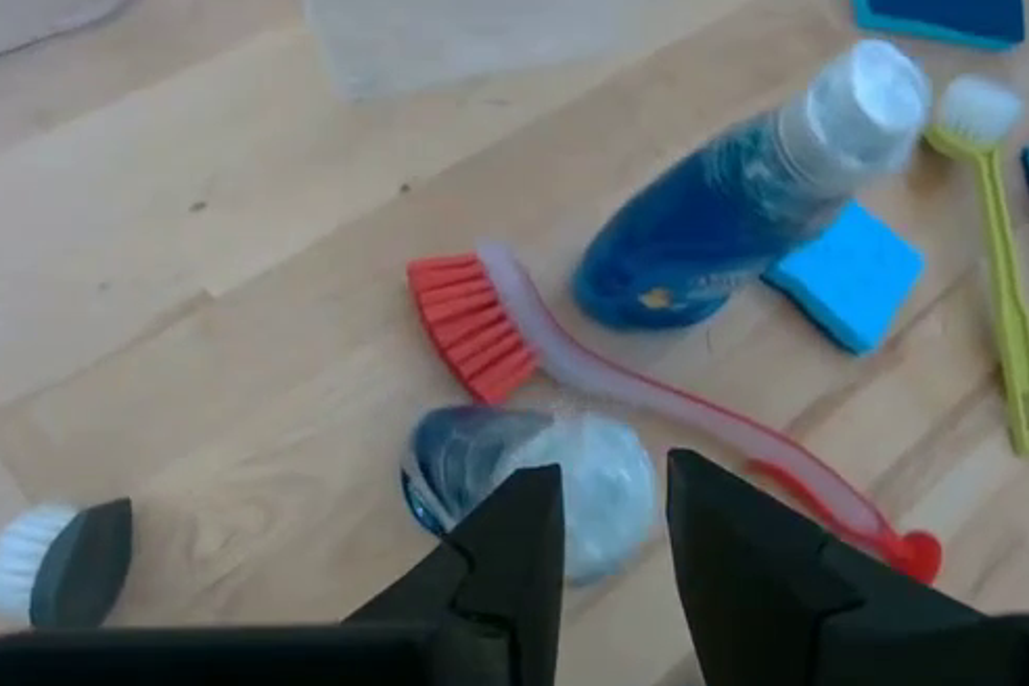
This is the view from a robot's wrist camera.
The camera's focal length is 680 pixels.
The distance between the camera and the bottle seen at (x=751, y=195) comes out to 7.4 inches.
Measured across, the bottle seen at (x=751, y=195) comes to 1.6 inches.
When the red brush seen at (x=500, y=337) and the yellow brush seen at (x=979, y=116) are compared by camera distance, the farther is the yellow brush.
